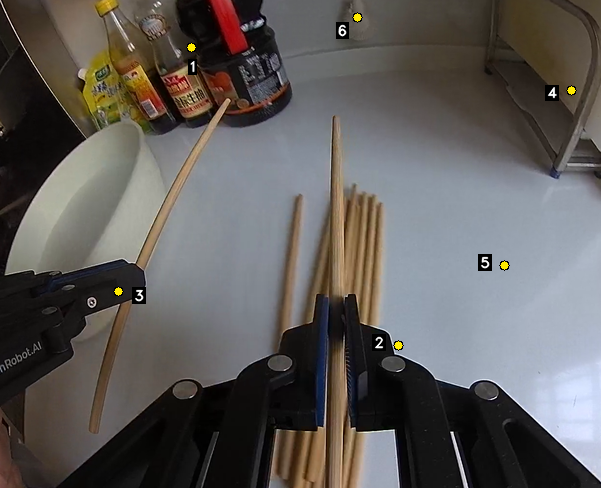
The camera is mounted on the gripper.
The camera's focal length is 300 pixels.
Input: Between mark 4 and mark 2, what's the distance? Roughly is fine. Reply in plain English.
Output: The distance is about 26 cm.
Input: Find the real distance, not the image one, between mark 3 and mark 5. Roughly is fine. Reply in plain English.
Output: Around 25 cm.
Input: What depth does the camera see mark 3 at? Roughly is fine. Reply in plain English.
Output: 13 cm from the camera.
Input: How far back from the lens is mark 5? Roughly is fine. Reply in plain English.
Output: 19 cm or so.
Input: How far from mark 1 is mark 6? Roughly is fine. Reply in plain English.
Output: ~21 cm
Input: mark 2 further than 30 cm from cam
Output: no
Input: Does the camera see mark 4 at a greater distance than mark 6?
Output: no
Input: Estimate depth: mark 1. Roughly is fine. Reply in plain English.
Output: 30 cm or so.
